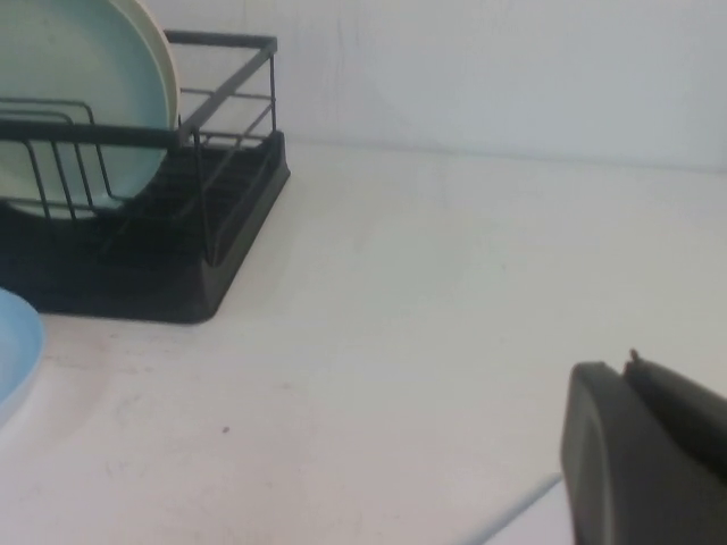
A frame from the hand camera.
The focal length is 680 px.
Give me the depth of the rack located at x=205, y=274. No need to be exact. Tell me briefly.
Approximately 17 inches.
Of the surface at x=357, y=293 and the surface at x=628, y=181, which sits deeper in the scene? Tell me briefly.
I think the surface at x=628, y=181.
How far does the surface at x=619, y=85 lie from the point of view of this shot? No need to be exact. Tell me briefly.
It's roughly 28 inches from the lens.
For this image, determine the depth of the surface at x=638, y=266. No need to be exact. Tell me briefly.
The depth is 21 inches.
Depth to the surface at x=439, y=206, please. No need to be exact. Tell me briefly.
That's 25 inches.
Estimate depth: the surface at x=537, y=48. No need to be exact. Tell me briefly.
I'd say 28 inches.
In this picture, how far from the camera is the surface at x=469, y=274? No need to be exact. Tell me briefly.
I'd estimate 21 inches.
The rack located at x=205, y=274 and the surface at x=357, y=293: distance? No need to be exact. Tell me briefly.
Roughly 4 inches.
